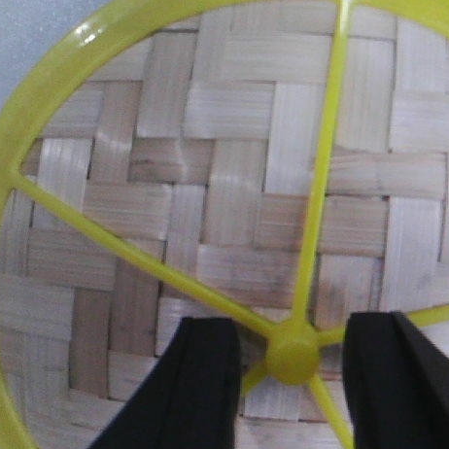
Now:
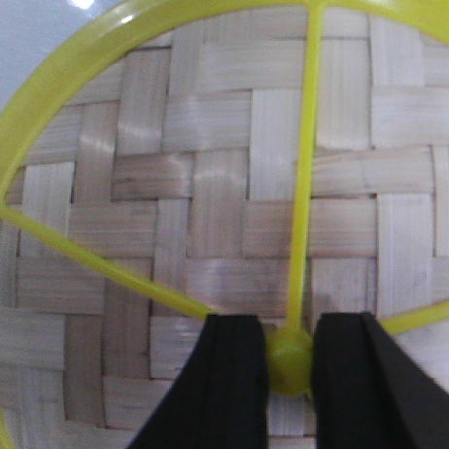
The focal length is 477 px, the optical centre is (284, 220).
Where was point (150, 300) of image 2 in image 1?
moved
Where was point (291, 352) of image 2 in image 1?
moved
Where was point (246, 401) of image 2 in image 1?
on the gripper
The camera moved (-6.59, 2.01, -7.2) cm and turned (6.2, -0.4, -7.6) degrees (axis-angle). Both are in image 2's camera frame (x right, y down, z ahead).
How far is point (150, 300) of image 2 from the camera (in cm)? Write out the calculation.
Same point in image 1: it moved, so can't triangulate
Estimated depth ≈ 13.3 cm
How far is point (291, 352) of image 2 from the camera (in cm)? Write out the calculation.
Same point in image 1: it moved, so can't triangulate
Estimated depth ≈ 11.2 cm
